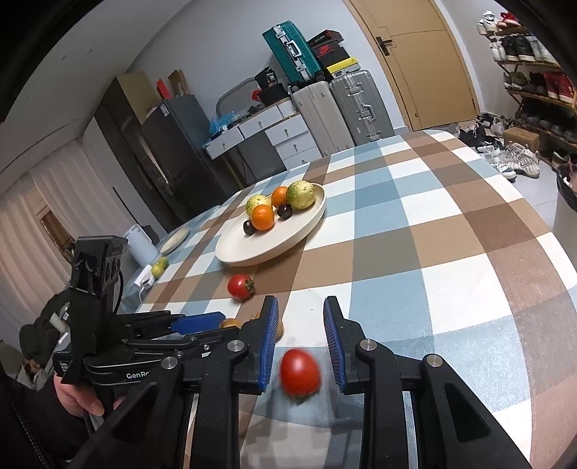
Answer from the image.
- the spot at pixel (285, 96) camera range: 153 centimeters
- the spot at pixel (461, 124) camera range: 150 centimeters
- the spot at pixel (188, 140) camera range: 179 centimeters
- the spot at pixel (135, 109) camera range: 162 centimeters
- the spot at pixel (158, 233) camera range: 287 centimeters
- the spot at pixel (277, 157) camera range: 224 centimeters
